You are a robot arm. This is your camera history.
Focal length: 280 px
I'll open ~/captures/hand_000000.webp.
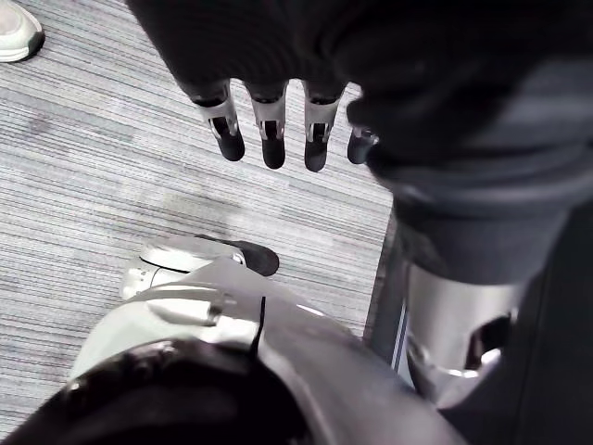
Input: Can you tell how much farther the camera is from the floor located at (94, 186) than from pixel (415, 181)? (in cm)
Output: 45.0 cm.
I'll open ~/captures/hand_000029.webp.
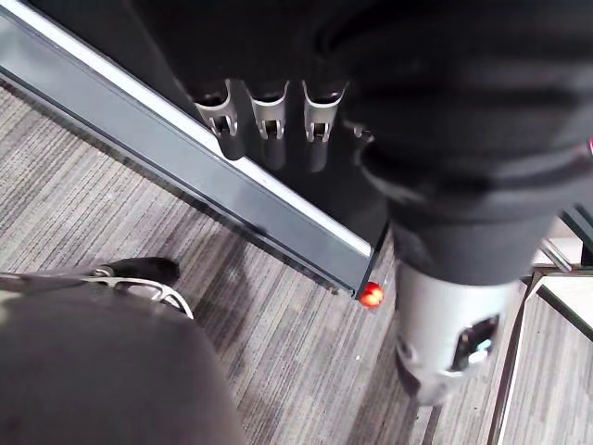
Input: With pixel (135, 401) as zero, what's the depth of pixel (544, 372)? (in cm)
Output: 68.8 cm.
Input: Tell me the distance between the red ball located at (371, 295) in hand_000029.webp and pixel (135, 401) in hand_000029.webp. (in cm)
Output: 51.5 cm.
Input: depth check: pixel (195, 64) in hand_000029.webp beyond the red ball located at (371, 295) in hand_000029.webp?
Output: No.
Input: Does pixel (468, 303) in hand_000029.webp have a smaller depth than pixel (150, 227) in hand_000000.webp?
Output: Yes.
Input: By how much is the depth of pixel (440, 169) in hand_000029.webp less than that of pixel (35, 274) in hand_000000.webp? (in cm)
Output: 42.1 cm.
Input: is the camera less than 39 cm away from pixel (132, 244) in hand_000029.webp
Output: No.
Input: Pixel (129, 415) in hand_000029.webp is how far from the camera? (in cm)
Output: 13.0 cm.
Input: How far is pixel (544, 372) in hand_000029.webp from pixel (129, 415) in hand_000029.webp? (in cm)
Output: 110.5 cm.
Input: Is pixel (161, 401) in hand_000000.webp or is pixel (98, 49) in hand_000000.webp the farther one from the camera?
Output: Pixel (98, 49) in hand_000000.webp.
